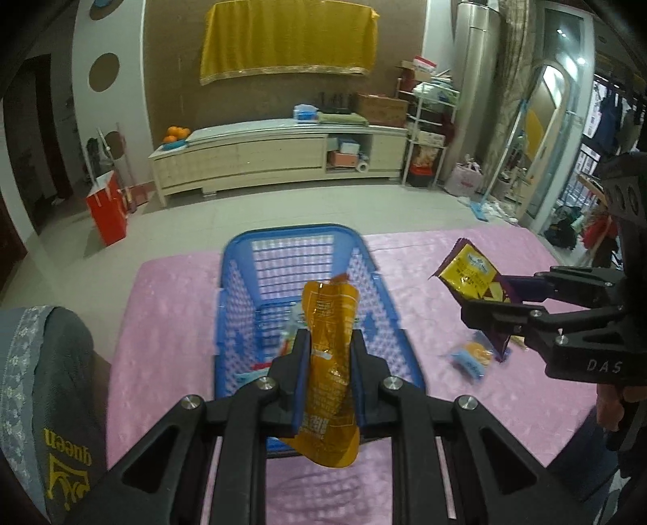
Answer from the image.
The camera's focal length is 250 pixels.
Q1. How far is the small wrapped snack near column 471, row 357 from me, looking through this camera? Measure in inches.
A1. 12.1 inches.

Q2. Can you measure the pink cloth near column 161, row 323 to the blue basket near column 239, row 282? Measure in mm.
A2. That's roughly 177 millimeters.

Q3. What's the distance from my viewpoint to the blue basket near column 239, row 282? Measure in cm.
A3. 30.3 centimeters.

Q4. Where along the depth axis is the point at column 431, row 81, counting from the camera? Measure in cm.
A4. It's 120.9 centimeters away.

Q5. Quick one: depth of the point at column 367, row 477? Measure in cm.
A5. Maybe 21.1 centimeters.

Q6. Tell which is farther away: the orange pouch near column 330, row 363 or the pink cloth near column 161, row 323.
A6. My answer is the pink cloth.

